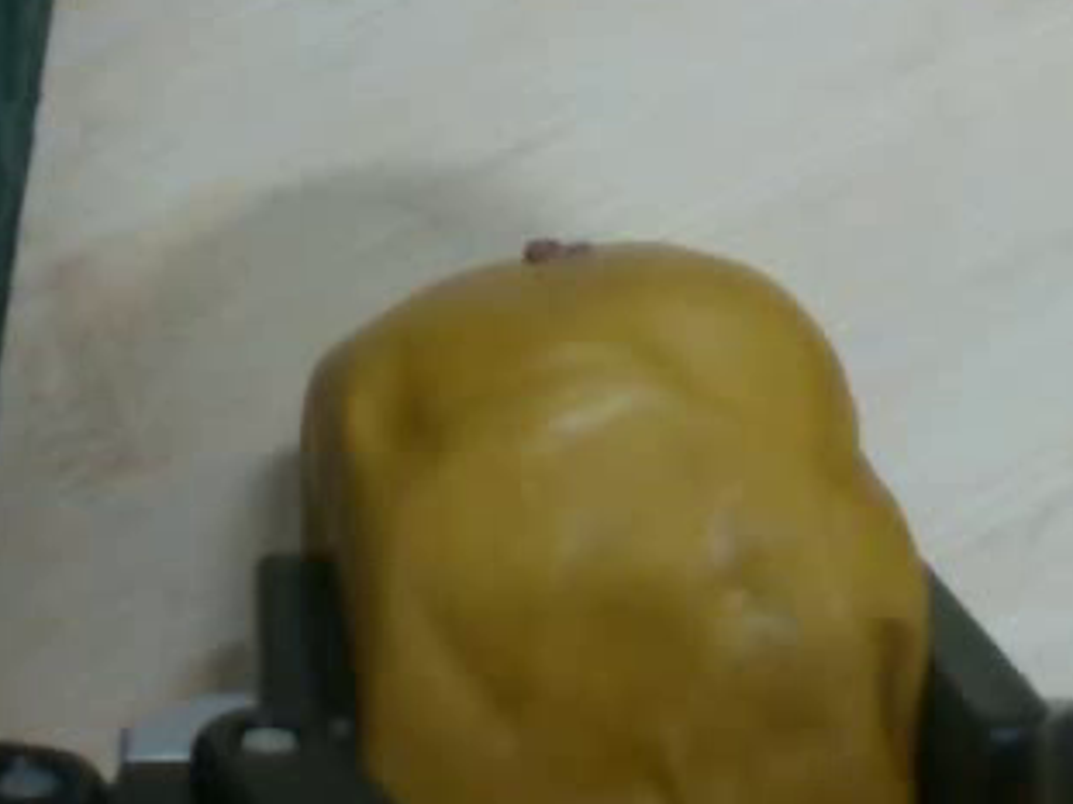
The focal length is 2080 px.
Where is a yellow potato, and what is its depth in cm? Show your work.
Pixel: (633, 633)
Edge pixels: (361, 680), (921, 582)
Span in the image = √((921 − 361)² + (680 − 582)²) = 569 px
Physical span ≈ 4.3 cm
Depth = focal length × physical span / span in the image = 2080 × 4.3 / 569 = 15.7 cm
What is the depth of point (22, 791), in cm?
13.0
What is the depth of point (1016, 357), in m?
0.228
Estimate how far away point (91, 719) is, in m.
0.215
